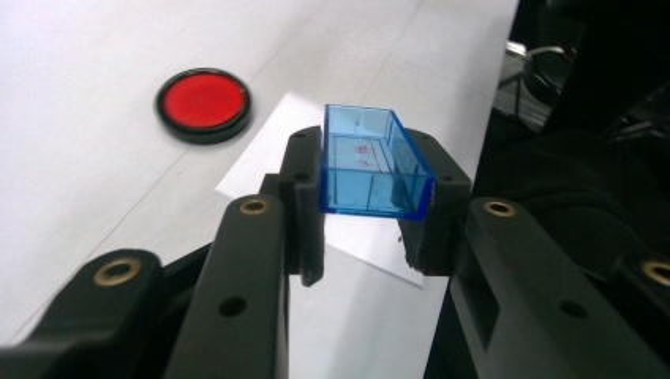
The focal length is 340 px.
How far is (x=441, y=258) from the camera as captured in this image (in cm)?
9.4

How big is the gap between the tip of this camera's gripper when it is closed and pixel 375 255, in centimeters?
12.5

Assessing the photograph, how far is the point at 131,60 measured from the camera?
28.4cm

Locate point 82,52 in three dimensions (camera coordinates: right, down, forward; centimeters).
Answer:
(-20.9, -11.3, 28.2)

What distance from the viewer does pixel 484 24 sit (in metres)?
0.390

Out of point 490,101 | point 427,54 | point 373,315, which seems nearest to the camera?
point 373,315

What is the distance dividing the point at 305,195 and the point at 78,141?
232mm

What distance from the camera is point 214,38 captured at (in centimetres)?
31.2

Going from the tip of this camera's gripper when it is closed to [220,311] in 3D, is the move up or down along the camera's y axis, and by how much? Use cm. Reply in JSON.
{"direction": "down", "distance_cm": 2.3}

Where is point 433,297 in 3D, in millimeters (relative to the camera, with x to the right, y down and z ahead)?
(61, 67, 213)

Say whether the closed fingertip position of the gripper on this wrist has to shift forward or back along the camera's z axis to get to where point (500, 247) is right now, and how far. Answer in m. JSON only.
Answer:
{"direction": "back", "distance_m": 0.042}

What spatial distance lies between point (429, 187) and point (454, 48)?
1.066 feet

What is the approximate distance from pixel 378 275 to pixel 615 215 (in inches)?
6.79

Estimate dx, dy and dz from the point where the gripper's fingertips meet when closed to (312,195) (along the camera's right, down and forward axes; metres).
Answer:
(-0.010, 0.006, -0.024)

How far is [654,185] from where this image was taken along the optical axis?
0.292 m

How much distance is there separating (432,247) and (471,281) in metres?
0.014

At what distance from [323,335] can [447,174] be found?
0.460 feet

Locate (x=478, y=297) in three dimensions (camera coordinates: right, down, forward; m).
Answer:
(0.033, 0.025, 0.078)

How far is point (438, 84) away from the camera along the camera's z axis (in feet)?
1.056

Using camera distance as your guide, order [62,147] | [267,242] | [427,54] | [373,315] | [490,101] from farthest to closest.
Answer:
1. [427,54]
2. [490,101]
3. [62,147]
4. [373,315]
5. [267,242]

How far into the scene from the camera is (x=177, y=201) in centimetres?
22.3

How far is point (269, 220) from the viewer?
0.074 meters

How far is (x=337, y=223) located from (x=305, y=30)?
8.26 inches

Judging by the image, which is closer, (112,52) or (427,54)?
(112,52)

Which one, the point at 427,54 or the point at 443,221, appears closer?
the point at 443,221

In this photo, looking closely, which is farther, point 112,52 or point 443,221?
point 112,52

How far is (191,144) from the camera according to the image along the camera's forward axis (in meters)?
0.248
